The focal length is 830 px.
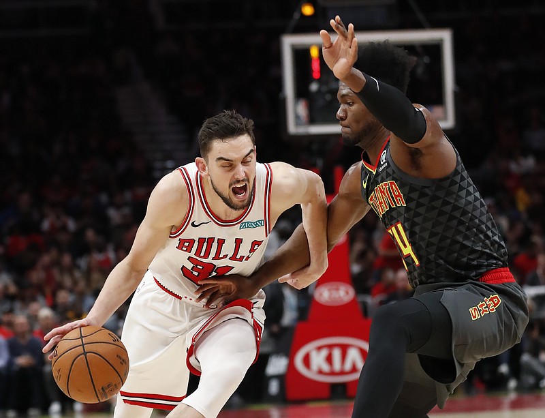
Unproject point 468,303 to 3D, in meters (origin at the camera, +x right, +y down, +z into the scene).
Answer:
(0.83, 0.40, 3.51)

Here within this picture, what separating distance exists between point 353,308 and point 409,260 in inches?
208

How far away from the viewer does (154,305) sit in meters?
4.64

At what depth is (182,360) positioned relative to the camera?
4621 mm

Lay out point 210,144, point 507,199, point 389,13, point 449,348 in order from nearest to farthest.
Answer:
point 449,348 < point 210,144 < point 389,13 < point 507,199

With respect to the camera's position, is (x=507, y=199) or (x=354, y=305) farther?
(x=507, y=199)

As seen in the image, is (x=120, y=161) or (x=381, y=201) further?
(x=120, y=161)

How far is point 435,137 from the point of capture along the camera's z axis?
3.60 metres

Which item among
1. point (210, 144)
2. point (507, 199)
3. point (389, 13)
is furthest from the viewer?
point (507, 199)

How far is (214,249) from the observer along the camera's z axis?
14.5ft

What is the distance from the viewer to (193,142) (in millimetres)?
15805

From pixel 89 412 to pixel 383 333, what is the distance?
6.94 meters

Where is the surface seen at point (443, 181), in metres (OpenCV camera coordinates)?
(0.76, -0.12, 3.69)

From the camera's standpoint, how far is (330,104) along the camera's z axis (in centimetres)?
843

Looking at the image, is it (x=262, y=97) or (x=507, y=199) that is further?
(x=262, y=97)

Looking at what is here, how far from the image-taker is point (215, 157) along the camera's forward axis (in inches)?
164

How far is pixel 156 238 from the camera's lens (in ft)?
14.2

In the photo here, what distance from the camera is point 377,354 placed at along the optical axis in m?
3.30

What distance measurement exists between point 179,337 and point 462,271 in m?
1.66

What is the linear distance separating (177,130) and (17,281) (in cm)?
606

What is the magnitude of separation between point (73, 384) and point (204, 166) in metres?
1.28

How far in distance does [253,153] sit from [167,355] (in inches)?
48.9

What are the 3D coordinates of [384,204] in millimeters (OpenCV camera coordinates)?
(537, -23, 3957)
